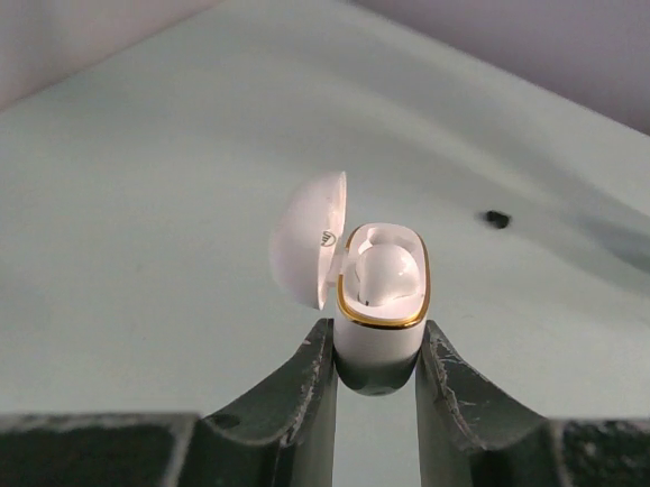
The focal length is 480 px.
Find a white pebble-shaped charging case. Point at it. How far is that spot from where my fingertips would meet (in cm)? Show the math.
Where the fingertips would meet: pixel (382, 332), depth: about 14.9 cm
White pebble-shaped charging case: pixel (375, 268), depth: about 11.3 cm
Ahead = object depth - fingertip depth = 11.3 - 14.9 = -3.6 cm
Right of the fingertips: about -0.1 cm
Down from the fingertips: about -1.9 cm
Total distance = sqrt(ahead^2 + right^2 + down^2) = sqrt((-3.6)^2 + (-0.1)^2 + (-1.9)^2) = 4.1 cm
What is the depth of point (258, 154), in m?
0.532
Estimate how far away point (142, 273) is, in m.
0.415
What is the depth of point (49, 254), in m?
0.409
